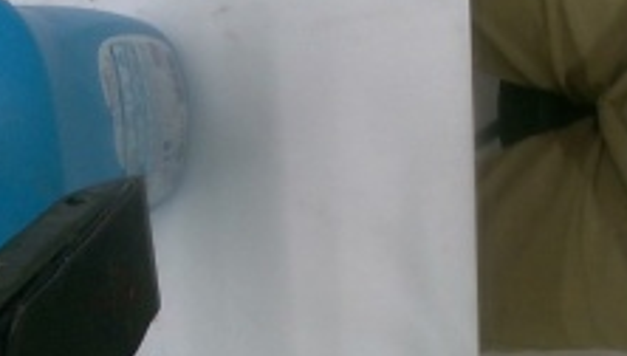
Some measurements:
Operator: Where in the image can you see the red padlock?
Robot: no red padlock in view
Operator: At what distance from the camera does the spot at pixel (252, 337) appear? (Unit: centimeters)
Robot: about 30.3 cm
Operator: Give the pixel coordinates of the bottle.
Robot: (21, 108)
